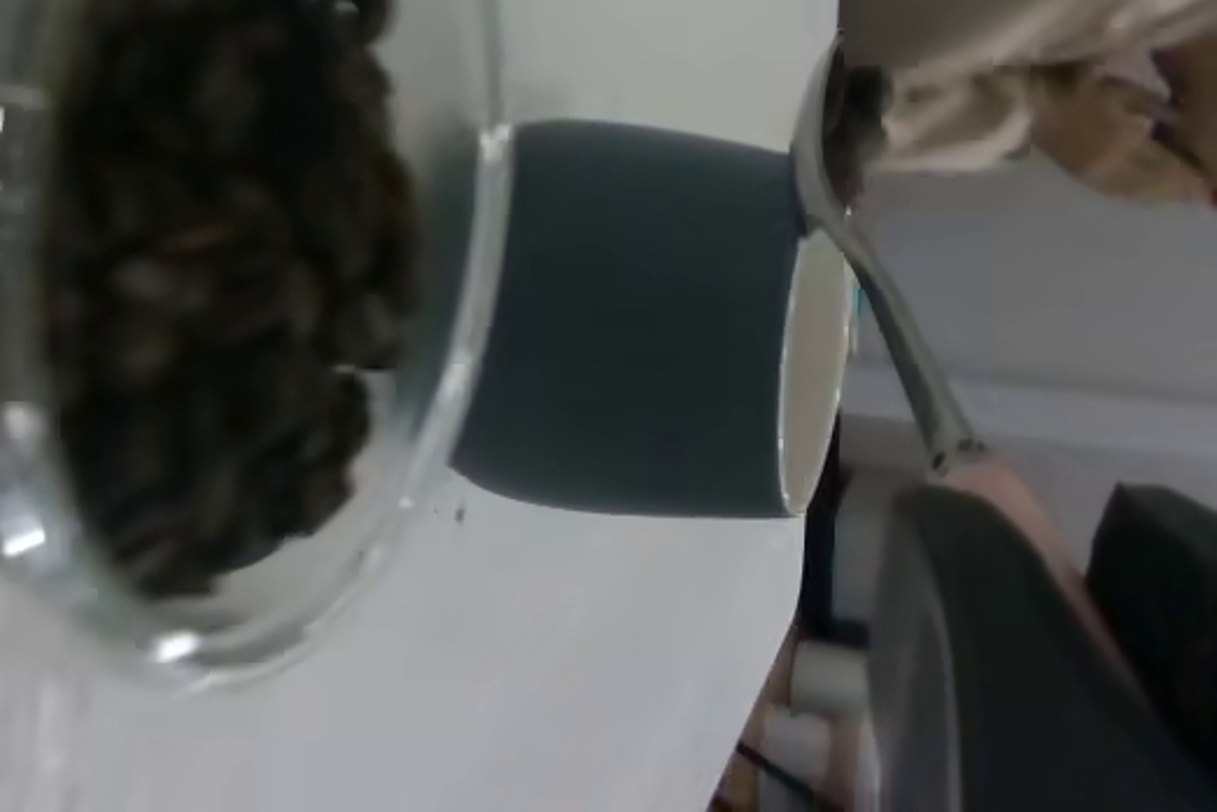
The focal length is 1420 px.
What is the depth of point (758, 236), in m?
0.293
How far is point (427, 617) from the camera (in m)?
0.361
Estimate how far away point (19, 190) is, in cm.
10.0
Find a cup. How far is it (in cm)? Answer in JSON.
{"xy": [670, 344], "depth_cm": 29.2}
